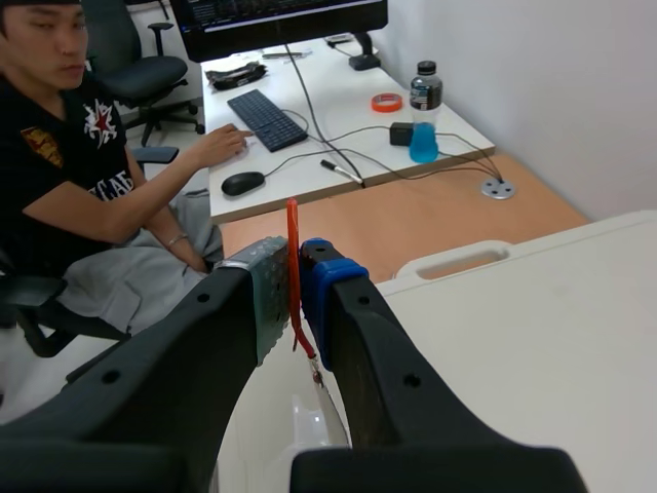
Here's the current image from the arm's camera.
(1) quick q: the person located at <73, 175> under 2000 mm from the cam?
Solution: Yes
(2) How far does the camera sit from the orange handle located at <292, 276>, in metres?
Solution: ~0.12 m
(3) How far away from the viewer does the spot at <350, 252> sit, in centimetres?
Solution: ~77 cm
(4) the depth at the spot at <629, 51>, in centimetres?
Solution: ~60 cm
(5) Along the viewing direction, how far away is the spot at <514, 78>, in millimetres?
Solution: ~856 mm
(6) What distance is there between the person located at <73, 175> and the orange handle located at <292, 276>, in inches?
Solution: ~39 in
